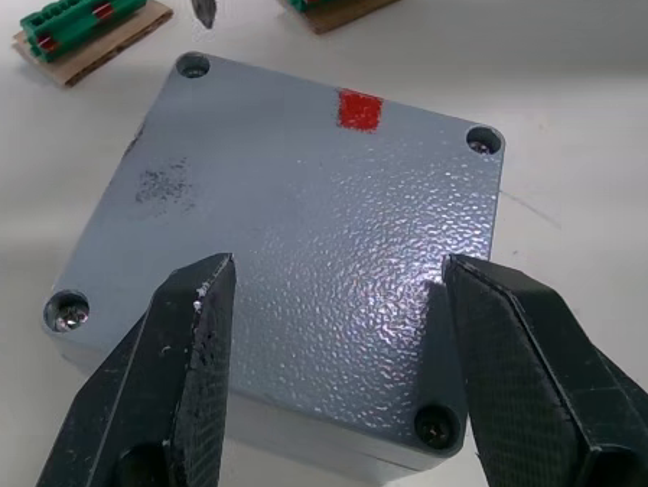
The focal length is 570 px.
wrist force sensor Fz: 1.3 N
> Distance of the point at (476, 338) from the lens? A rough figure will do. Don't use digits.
eight centimetres
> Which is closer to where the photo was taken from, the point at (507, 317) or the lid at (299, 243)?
the point at (507, 317)
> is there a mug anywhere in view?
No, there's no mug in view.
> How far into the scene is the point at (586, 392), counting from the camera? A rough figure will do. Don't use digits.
six centimetres
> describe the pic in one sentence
Two black gripper fingers are over a grey enclosure with a red square mark and screws in its corners, on a pale surface with green parts on brown bases at the top edge.
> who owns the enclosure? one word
Unknown
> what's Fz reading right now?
Fz is reading 1.3 N.
